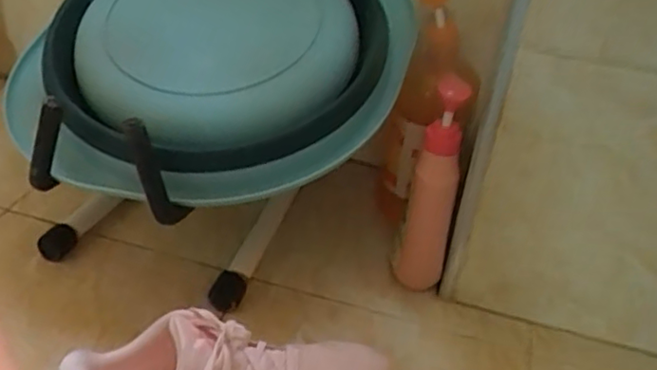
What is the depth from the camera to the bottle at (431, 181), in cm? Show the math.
Opposite edges: (454, 73), (411, 289)
Physical size across the line of sight ≈ 22.6 cm
Size in pixels = √((454 − 411)² + (289 − 73)²) = 220 px
Focal length ≈ 640 px
Depth = focal length × physical size ÷ size in pixels = 640 × 22.6 ÷ 220 = 65.7 cm
